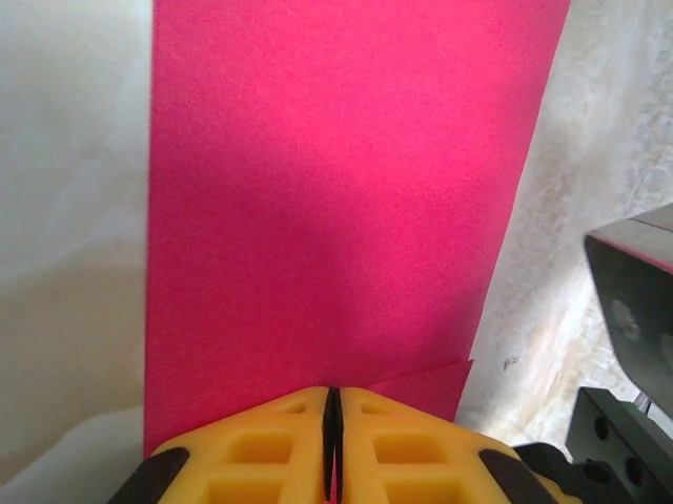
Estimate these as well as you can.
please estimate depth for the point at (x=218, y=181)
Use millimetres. It's roughly 62 millimetres from the lens.
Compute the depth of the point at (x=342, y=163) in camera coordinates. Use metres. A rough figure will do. It's 0.08 metres away.
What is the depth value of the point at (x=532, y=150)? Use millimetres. Estimated at 129 millimetres.
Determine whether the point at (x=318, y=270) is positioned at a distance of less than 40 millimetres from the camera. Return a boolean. False
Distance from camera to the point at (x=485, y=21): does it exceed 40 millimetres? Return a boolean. True
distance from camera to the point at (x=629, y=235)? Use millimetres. The point at (x=629, y=235) sits about 86 millimetres away.
